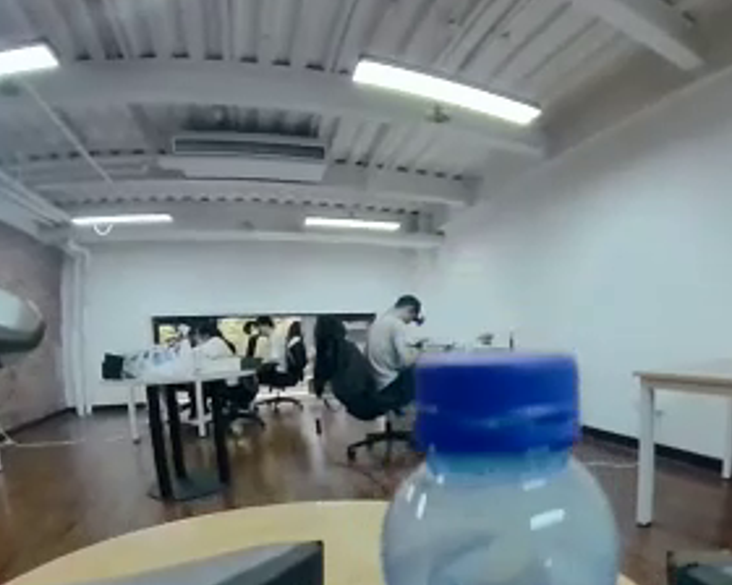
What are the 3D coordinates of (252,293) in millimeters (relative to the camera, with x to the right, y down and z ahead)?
(-1425, -2, 5186)

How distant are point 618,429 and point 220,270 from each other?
471.5cm

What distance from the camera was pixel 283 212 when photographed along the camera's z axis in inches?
203.39

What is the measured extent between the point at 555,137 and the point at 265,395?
14.130 ft

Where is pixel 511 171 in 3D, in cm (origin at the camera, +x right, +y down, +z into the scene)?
(132.8, -121.4, 364.3)

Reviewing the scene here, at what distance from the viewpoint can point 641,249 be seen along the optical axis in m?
2.159

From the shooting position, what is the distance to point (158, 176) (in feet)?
13.201

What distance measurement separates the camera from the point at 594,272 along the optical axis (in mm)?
2573

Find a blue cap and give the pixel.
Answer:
(492, 400)

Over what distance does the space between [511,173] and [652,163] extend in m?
1.641

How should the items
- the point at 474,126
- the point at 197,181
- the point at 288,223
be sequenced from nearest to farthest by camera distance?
the point at 474,126, the point at 197,181, the point at 288,223

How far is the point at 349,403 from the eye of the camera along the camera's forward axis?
8.234 ft

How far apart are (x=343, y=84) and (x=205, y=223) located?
2815 mm

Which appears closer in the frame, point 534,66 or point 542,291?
point 534,66

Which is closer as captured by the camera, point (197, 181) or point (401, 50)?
point (401, 50)

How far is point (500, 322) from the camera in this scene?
3.779m

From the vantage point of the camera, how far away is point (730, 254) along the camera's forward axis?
1.547 meters

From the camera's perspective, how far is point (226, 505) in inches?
77.49
